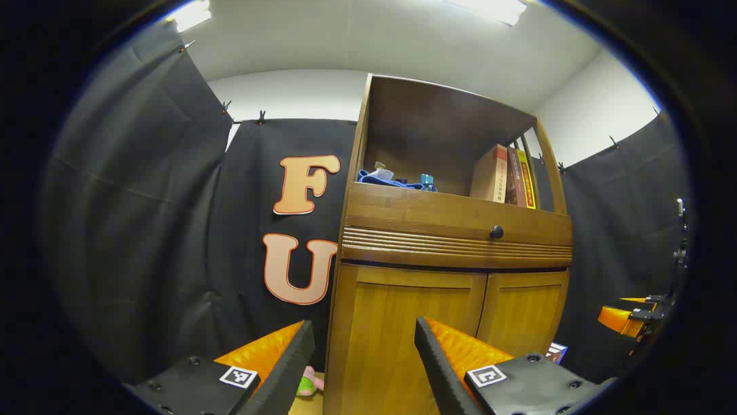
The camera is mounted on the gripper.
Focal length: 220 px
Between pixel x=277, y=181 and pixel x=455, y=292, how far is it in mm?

Around 868 mm.

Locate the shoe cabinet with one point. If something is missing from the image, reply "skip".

x=452, y=247

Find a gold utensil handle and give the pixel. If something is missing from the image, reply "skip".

skip

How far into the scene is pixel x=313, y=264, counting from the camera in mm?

Around 807 mm.

